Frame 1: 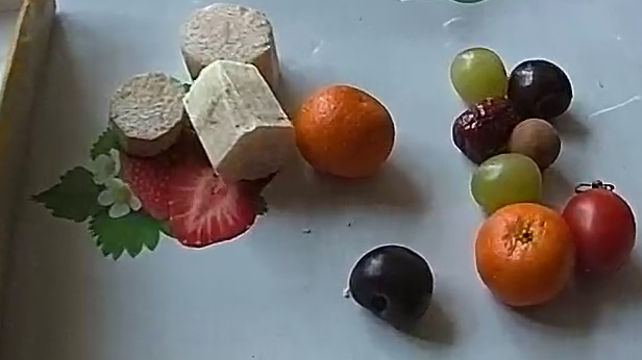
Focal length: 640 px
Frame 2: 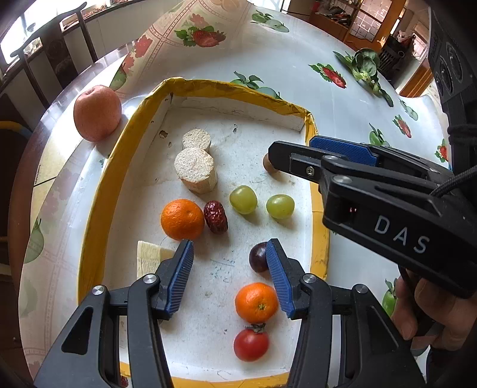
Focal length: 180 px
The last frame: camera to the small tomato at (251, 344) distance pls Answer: 4 inches.
